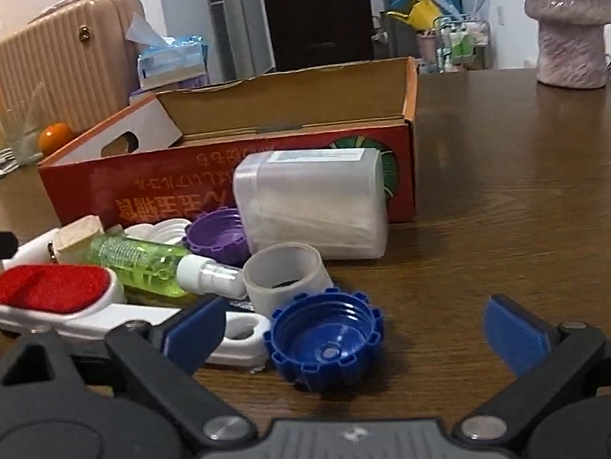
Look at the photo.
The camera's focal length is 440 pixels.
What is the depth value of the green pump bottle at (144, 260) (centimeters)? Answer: 24.3 centimeters
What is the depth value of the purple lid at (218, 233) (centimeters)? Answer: 28.4 centimeters
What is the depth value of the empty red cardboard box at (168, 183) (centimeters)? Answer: 30.3 centimeters
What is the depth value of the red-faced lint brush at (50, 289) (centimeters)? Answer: 21.8 centimeters
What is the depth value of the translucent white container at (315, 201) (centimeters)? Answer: 24.1 centimeters
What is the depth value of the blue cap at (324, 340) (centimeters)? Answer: 19.3 centimeters
